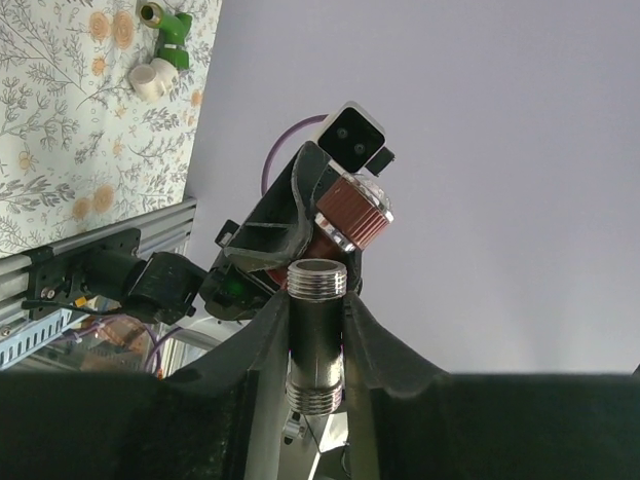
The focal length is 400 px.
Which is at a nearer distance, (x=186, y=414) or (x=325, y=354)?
(x=186, y=414)

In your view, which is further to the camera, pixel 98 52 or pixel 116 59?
pixel 116 59

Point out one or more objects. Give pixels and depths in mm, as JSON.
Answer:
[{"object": "red knob", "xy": [354, 213], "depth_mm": 206}, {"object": "green faucet", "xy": [173, 31], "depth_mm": 510}]

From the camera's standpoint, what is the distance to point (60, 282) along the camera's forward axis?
0.466 m

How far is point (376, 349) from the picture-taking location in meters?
0.089

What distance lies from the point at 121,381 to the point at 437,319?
2.742 ft

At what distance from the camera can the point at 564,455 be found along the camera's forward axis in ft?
0.098

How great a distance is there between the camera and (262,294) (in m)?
0.384

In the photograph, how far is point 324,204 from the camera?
211 mm

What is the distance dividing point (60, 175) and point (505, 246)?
0.719m

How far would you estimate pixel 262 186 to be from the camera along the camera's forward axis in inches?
30.69

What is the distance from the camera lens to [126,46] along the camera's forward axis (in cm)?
46.8

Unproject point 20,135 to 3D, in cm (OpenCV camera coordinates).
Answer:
(-27.4, -9.6, 36.5)

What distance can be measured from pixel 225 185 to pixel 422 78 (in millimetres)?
421

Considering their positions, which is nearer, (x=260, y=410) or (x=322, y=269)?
(x=260, y=410)

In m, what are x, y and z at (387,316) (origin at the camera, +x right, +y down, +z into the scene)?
(0.141, 0.158, 0.828)

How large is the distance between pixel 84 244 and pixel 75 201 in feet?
0.191

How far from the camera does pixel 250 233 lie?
0.823 feet
